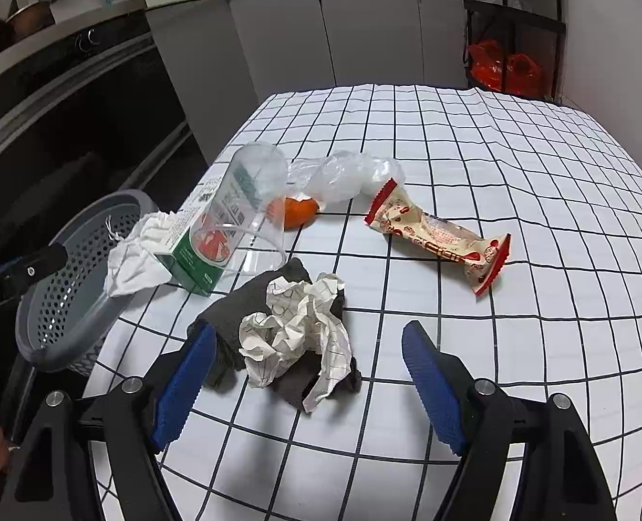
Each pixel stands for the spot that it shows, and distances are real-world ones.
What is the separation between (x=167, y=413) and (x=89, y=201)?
58.0 cm

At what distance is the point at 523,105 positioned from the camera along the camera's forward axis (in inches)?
14.66

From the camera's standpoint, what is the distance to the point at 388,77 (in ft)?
3.143

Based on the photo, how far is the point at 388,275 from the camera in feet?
0.686

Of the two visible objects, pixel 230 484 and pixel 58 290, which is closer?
pixel 230 484

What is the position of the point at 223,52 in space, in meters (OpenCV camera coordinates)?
(-0.342, -0.751, 0.820)

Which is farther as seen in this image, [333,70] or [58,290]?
[333,70]

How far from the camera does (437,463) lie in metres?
0.122

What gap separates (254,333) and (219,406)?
7.2 cm

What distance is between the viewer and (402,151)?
312mm

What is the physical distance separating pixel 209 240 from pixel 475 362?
21.0 cm

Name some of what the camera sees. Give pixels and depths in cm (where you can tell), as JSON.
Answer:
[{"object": "dark cloth", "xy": [236, 313]}, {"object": "clear plastic bag", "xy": [346, 177]}, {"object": "wrapper", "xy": [439, 237], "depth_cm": 20.8}, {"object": "crumpled paper", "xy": [298, 332], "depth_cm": 13.5}, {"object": "orange peel", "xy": [298, 210], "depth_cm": 24.7}]

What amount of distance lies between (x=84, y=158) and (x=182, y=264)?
46.2cm

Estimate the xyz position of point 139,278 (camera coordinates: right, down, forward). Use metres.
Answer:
(-0.157, 0.016, 0.221)

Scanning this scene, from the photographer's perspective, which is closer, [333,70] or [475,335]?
[475,335]

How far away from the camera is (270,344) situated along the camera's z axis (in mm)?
139

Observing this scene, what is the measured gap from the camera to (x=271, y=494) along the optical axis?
124mm

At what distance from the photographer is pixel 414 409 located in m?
0.146
